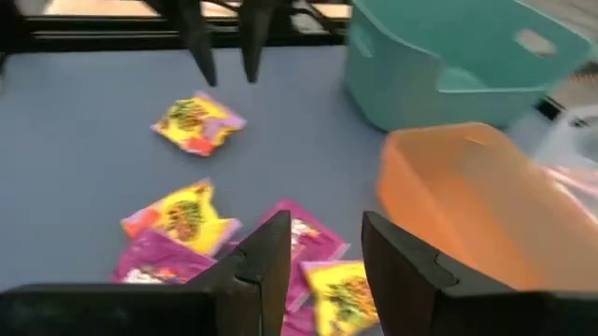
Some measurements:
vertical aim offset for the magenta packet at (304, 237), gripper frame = down: 9.1 cm
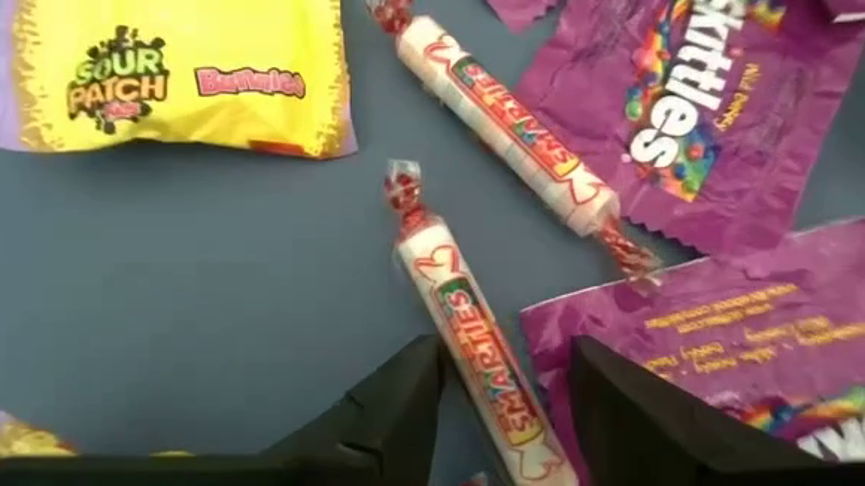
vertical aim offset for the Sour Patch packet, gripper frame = up: 5.9 cm
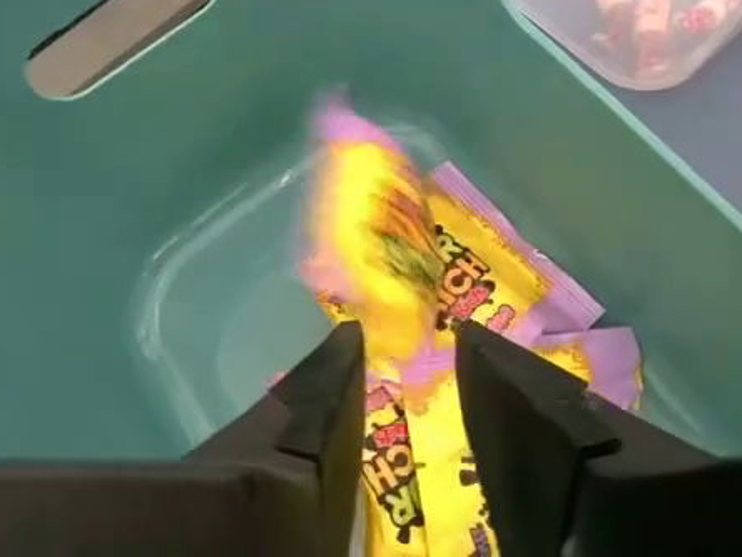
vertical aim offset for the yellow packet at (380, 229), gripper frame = up: 0.8 cm
